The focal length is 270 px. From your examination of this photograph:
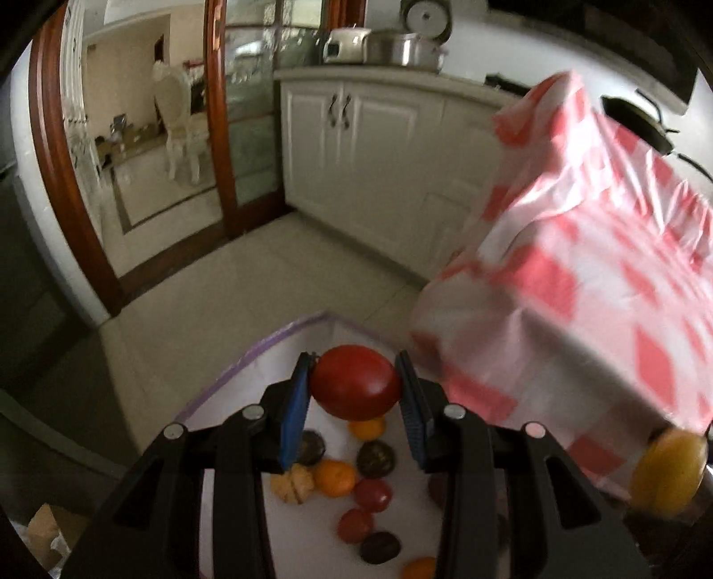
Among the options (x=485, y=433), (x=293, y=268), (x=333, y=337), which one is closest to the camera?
(x=485, y=433)

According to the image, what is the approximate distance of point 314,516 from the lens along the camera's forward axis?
20.8cm

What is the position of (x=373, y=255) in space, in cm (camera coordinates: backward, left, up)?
(-125.0, -8.0, 17.6)

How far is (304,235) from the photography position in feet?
4.382

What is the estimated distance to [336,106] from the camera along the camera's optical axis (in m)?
0.823

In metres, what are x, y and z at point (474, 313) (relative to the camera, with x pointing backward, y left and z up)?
(-0.146, -0.068, -0.011)

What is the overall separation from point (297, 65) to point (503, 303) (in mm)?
1546

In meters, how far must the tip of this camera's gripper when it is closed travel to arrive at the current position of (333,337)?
0.157

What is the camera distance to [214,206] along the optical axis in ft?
5.005

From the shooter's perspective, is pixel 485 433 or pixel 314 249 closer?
pixel 485 433

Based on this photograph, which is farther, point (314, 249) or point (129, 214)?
point (129, 214)

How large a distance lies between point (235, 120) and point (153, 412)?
128.3 centimetres

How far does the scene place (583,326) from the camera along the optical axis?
0.371 ft

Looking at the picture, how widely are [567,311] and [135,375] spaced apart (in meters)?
1.155

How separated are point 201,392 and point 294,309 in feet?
2.738

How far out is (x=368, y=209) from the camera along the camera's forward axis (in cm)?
101.8

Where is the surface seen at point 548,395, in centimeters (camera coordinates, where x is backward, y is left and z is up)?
(-12.0, -11.0, -5.8)

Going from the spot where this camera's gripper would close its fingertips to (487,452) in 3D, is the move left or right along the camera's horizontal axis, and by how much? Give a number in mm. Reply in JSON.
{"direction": "right", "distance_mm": 35}

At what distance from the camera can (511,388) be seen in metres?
0.130

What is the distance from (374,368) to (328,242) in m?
1.240

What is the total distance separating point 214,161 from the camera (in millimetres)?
1082

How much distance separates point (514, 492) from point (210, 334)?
40.81 inches

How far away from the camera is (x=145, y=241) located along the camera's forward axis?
1.260 m

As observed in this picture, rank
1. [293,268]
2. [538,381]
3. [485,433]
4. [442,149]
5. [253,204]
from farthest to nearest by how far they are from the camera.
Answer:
[253,204]
[293,268]
[442,149]
[538,381]
[485,433]

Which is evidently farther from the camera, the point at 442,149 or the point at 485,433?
the point at 442,149

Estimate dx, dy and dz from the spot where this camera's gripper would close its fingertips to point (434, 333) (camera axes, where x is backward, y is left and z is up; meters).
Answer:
(-0.040, -0.051, 0.009)

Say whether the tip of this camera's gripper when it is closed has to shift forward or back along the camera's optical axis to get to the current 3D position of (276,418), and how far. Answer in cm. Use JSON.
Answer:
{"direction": "back", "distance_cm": 5.4}
